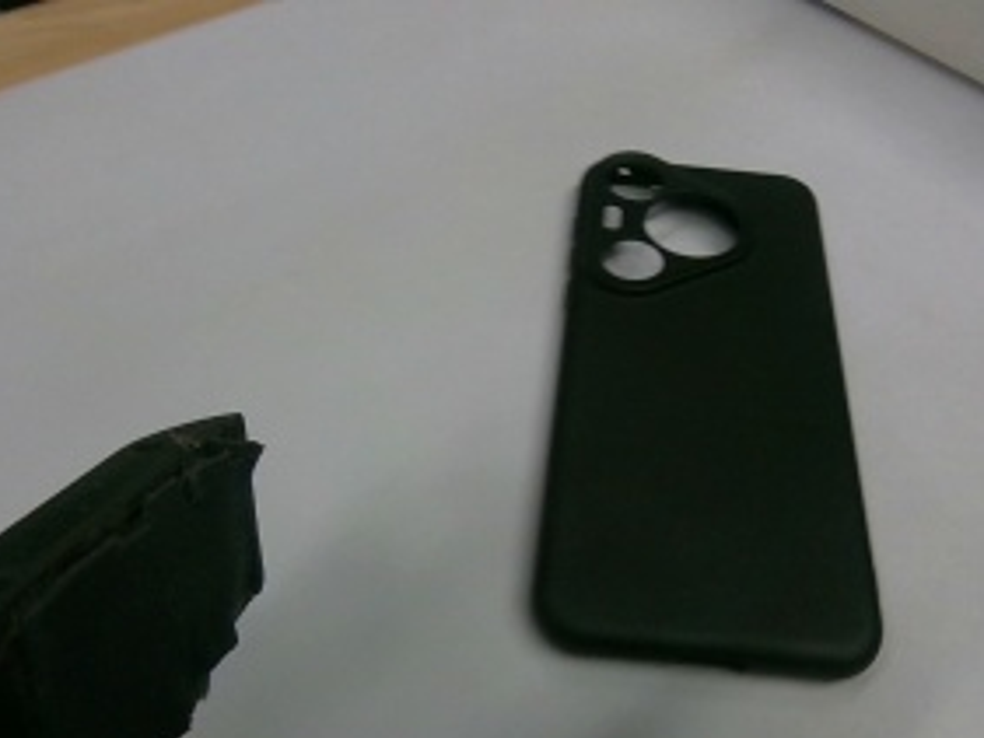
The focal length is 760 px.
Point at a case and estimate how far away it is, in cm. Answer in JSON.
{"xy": [709, 410], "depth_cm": 19.4}
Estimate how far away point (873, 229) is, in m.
0.251
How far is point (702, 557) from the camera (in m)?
0.172
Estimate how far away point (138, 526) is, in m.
0.067
